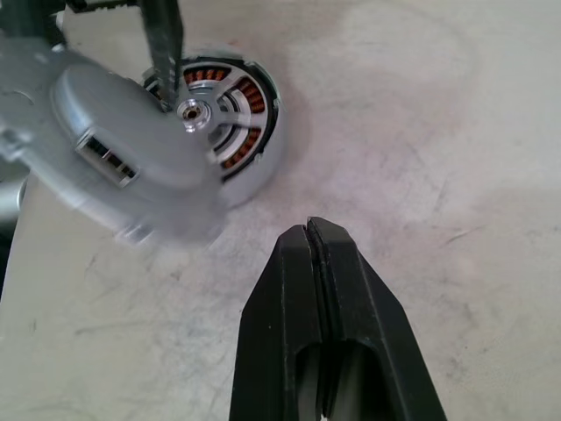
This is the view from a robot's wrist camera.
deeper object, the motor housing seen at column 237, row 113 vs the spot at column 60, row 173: motor housing seen at column 237, row 113
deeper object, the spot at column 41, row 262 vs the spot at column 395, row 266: spot at column 41, row 262
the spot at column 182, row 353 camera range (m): 0.17
